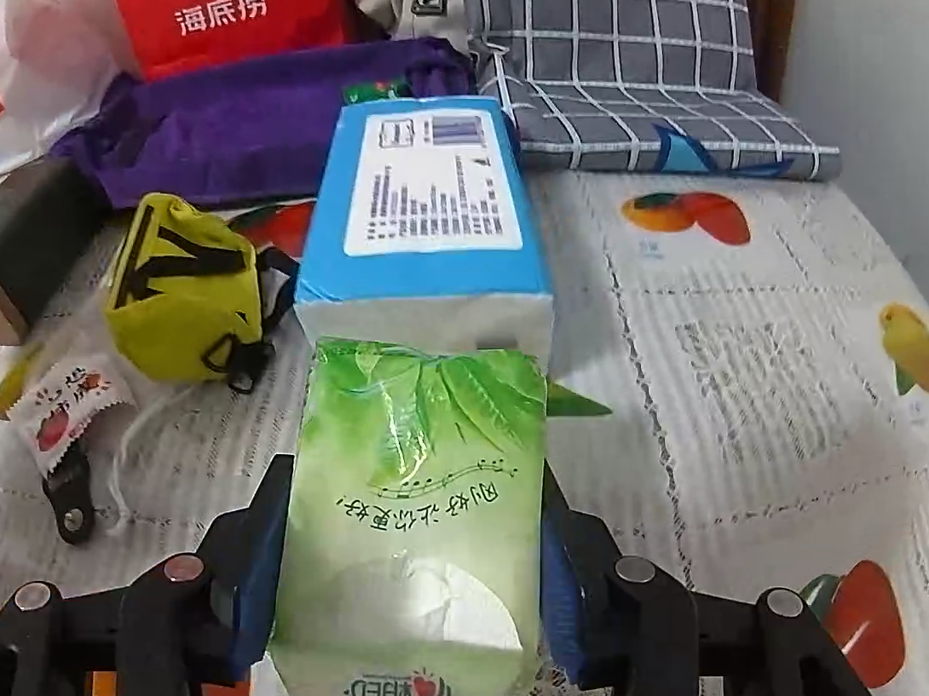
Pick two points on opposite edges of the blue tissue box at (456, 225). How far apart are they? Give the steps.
True size ≈ 8.9 cm
Endpoints: (315, 210), (537, 235)
Apparent size = √((537 − 315)² + (235 − 210)²) = 223 px
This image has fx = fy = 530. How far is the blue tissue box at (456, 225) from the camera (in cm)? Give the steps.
Distance = focal length × true size / apparent size = 530 × 8.9 / 223 = 21.2 cm
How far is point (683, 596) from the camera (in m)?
0.066
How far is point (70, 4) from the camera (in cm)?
47.4
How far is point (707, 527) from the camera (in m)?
0.157
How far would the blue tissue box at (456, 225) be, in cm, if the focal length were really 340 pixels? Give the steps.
Distance = focal length × true size / apparent size = 340 × 8.9 / 223 = 13.6 cm
